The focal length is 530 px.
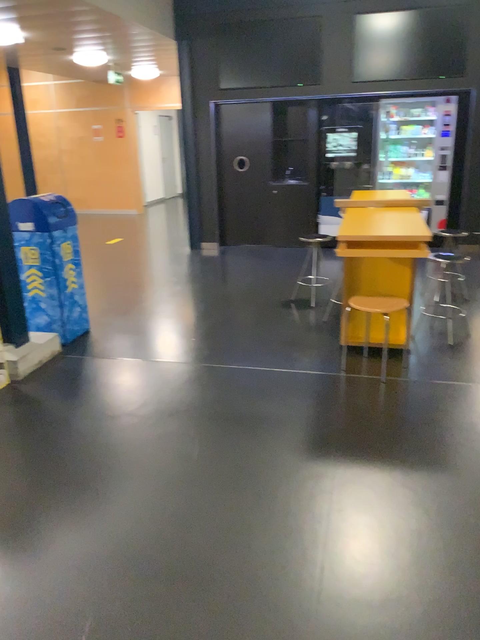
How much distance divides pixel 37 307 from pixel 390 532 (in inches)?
112

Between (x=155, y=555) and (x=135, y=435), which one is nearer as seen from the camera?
(x=155, y=555)

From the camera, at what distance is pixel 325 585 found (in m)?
1.78

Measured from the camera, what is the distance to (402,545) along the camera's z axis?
1.94 meters

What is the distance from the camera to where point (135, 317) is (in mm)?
4496

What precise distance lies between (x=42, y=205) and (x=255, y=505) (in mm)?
2669

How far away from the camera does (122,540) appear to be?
2.01 m

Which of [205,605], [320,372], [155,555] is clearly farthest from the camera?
[320,372]

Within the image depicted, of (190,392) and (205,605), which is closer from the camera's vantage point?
(205,605)

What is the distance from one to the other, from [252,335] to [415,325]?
118 cm

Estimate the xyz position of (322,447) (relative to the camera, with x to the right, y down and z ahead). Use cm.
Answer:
(40, 65, 256)

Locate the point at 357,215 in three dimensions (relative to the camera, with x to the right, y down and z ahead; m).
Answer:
(0.76, -0.63, 3.42)

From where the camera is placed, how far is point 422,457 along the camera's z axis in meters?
2.48

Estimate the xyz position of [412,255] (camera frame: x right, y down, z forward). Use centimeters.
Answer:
(106, -35, 325)

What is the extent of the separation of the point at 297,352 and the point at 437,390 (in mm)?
959

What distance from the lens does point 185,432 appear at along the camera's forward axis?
8.96ft

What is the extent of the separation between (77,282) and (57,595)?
2.57 meters

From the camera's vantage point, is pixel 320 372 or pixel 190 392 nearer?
pixel 190 392

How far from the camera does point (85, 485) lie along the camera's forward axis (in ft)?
7.66

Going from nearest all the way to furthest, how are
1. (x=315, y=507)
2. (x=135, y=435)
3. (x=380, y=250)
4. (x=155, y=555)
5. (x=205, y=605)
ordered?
(x=205, y=605)
(x=155, y=555)
(x=315, y=507)
(x=135, y=435)
(x=380, y=250)

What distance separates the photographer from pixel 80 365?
3600 millimetres

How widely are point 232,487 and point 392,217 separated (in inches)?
80.6

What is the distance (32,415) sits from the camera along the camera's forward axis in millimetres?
2949
